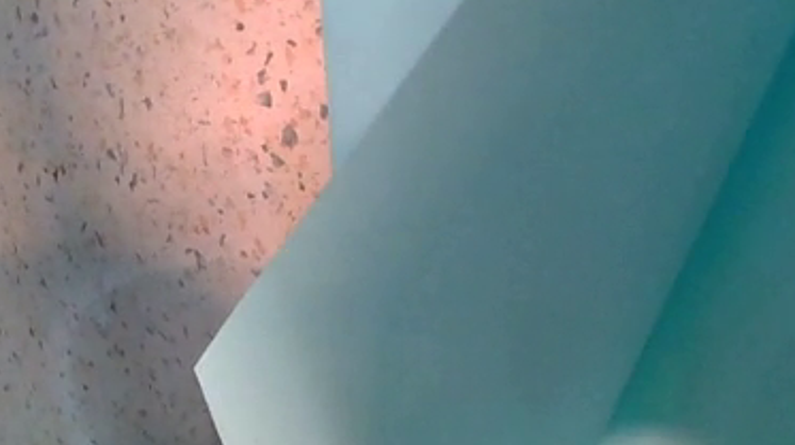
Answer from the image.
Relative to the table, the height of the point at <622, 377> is 0.0 centimetres.
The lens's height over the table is 8.1 centimetres.
